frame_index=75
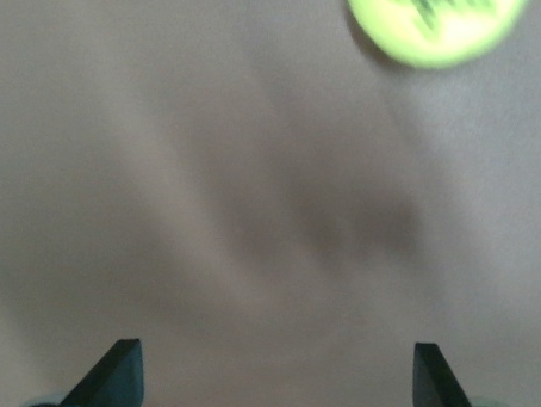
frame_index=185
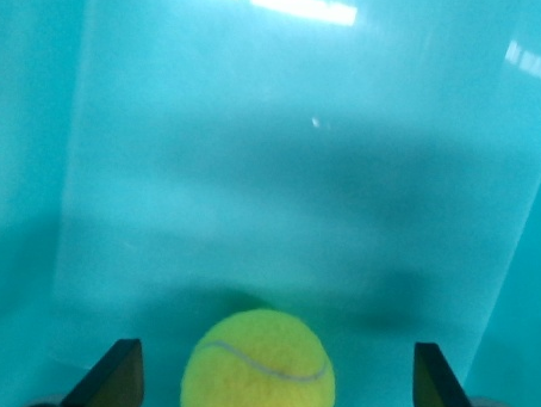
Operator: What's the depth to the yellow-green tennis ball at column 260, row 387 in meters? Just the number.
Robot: 0.188
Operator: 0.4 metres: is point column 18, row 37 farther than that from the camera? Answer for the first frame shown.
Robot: no
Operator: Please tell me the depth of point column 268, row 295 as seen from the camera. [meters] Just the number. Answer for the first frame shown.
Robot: 0.251
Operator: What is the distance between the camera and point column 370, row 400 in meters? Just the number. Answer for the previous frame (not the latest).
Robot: 0.255
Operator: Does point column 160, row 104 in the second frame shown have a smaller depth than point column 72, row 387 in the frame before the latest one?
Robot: yes
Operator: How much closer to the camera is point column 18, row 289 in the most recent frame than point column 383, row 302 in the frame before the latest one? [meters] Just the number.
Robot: 0.032
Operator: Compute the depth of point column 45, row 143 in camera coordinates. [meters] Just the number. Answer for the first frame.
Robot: 0.256
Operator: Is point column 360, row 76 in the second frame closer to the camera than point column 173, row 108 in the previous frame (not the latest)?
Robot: yes
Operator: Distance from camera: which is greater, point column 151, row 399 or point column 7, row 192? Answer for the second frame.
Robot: point column 151, row 399
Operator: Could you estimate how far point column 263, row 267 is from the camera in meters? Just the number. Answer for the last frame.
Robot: 0.231
